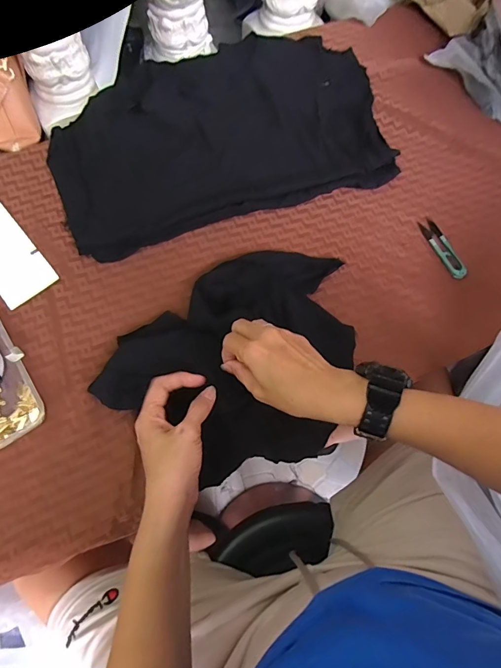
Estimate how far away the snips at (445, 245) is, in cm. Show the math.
Endpoints: (426, 219), (465, 278)
Real size: about 9.8 cm
Size in pixels = sqrt((465 - 426)^2 + (278 - 219)^2) = 71 px
Focal length: about 380 px
Depth = focal length * real size / size in pixels = 380 * 9.8 / 71 = 52.5 cm
